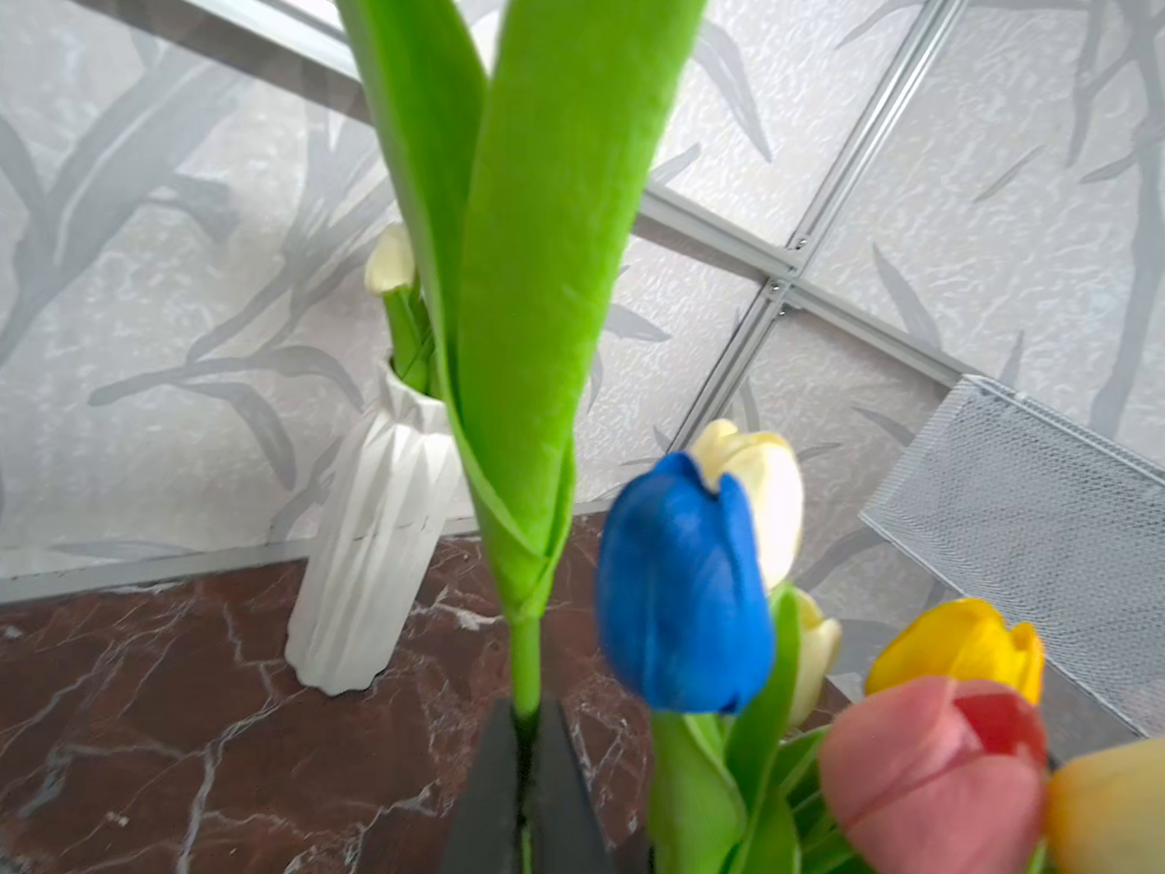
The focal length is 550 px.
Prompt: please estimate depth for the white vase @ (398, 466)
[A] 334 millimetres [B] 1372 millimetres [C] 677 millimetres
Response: [A] 334 millimetres

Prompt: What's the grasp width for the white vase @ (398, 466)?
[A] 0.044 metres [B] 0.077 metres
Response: [B] 0.077 metres

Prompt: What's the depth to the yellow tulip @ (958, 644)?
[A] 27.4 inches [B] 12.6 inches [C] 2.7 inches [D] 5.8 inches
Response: [D] 5.8 inches

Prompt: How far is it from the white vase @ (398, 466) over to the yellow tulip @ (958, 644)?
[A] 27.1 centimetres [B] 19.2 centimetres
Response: [A] 27.1 centimetres

